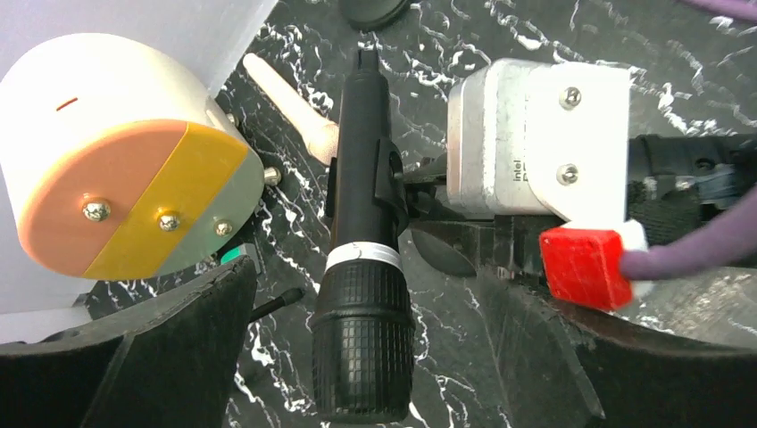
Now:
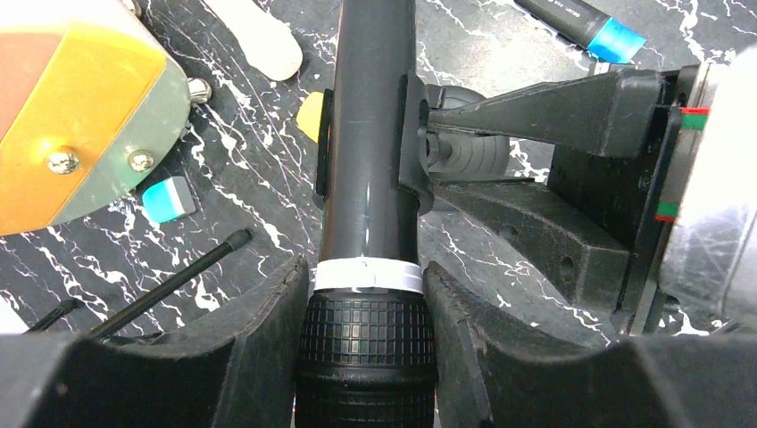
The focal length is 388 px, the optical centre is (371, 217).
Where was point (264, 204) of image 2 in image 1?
[314, 266]
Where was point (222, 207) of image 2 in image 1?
[281, 269]
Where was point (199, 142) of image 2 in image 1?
[268, 216]
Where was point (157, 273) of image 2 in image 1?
hidden
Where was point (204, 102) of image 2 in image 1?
[275, 185]
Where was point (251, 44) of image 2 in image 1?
[310, 139]
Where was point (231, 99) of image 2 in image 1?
[295, 182]
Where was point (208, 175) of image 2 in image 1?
[272, 242]
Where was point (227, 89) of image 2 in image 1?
[293, 175]
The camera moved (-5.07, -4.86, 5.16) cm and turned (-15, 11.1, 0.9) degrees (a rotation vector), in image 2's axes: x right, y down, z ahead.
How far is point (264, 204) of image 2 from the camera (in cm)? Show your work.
In image 1: (314, 266)
Lens distortion: small
With the camera's turn undone = (314, 266) rotated by (15, -11.1, -0.9) degrees = (233, 165)
Disparity in y = 165 - 204 = -39 px
Pixels from centre = 165 - 217 = -52 px
Depth = (focal length * move down - pixels from centre * move ahead) / disparity = (388 * (-4.86) - (-52) * 5.16) / (-39) = (-1885.68 - (-268.32)) / (-39) = -1617.36 / (-39) = 41.5 cm
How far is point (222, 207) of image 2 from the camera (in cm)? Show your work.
In image 1: (281, 269)
Lens distortion: small
With the camera's turn undone = (281, 269) rotated by (15, -11.1, -0.9) degrees = (197, 169)
Disparity in y = 169 - 207 = -38 px
Pixels from centre = 169 - 217 = -48 px
Depth = (focal length * move down - pixels from centre * move ahead) / disparity = (388 * (-4.86) - (-48) * 5.16) / (-38) = (-1885.68 - (-247.68)) / (-38) = -1638 / (-38) = 43.1 cm
